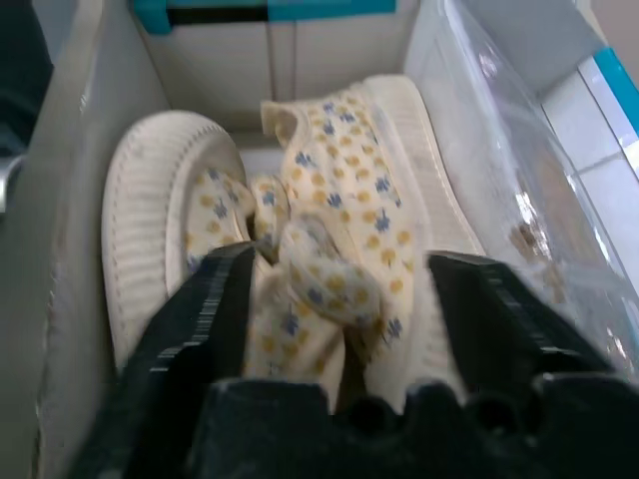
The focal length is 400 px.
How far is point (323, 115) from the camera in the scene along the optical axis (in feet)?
0.560

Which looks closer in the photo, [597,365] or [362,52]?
[597,365]

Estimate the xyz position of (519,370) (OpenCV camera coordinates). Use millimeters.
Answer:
(34, 22, 66)

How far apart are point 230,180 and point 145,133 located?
3.3 centimetres

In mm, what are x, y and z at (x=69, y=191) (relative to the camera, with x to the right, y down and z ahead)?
(-67, -13, 107)

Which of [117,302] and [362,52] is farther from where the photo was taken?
[362,52]

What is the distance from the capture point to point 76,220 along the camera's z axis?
10.7cm

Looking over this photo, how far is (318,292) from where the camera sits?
0.111m

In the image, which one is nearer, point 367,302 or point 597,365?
point 597,365

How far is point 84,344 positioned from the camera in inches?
3.79

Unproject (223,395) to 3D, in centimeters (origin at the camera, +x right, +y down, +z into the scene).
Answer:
(-1.3, 2.2, 5.6)

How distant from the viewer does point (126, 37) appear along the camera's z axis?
0.499 ft

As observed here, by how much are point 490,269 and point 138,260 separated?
0.299ft

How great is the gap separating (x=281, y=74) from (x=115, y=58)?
2.99 inches

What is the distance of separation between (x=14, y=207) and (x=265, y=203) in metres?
0.075

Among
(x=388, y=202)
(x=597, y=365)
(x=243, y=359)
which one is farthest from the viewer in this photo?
(x=388, y=202)

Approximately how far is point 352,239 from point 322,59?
0.102 metres

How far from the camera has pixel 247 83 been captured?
191 mm

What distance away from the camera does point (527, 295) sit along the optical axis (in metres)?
0.074

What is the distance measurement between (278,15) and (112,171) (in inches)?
3.81

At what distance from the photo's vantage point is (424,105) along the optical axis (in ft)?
0.560

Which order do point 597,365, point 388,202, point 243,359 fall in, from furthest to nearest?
point 388,202 > point 243,359 > point 597,365

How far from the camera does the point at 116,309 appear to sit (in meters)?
0.105
